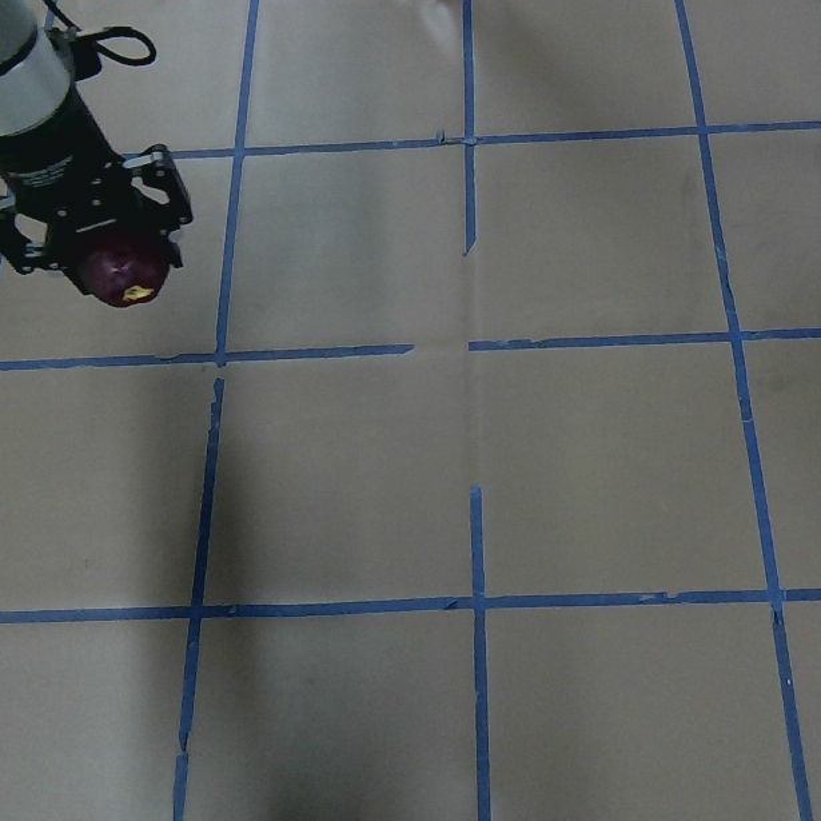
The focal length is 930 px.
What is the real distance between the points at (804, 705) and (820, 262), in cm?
41.1
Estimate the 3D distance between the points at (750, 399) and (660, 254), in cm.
16.9
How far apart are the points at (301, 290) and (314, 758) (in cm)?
42.7
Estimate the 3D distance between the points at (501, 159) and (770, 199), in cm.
27.5
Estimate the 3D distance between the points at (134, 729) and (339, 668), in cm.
17.3
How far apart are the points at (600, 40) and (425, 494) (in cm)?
54.8
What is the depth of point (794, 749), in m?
0.72
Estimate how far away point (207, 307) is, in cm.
91.5
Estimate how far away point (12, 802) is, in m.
0.74
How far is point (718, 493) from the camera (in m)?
0.81
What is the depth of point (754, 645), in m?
0.76
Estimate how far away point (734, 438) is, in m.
0.83
